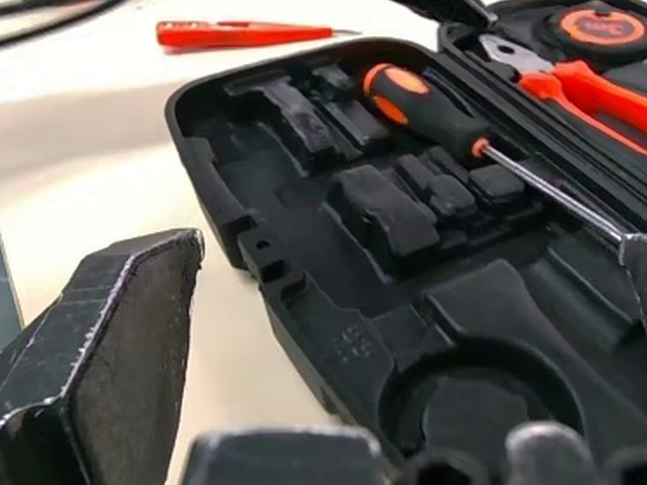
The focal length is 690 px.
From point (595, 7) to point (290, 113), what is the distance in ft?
0.65

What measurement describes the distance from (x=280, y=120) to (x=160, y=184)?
0.06m

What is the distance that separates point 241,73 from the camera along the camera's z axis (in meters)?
0.33

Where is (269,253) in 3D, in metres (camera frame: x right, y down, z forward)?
(-0.018, 0.004, 0.239)

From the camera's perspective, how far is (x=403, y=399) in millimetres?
205

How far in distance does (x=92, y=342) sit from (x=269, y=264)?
171 millimetres

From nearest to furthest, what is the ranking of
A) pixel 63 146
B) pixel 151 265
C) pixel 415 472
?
pixel 415 472, pixel 151 265, pixel 63 146

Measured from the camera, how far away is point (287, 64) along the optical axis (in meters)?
0.34

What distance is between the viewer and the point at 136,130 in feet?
1.12

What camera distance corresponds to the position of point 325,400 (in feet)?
0.70

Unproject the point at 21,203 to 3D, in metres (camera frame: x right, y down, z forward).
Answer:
(-0.129, -0.017, 0.301)

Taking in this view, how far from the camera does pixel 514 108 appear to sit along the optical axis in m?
0.31

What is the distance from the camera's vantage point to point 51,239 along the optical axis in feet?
0.93

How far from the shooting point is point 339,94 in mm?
333

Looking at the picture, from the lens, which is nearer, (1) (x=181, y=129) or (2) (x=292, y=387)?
(2) (x=292, y=387)

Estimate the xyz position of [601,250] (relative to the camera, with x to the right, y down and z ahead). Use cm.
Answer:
(10.3, 0.3, 24.7)

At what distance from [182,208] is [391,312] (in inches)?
4.35

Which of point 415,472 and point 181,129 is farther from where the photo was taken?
point 181,129

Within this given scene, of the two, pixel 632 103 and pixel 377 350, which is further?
pixel 632 103

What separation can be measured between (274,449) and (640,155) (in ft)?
0.87

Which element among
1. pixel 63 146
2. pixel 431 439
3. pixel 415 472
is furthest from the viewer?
pixel 63 146

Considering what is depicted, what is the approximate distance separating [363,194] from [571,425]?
0.12 meters

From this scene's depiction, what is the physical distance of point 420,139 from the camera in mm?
316
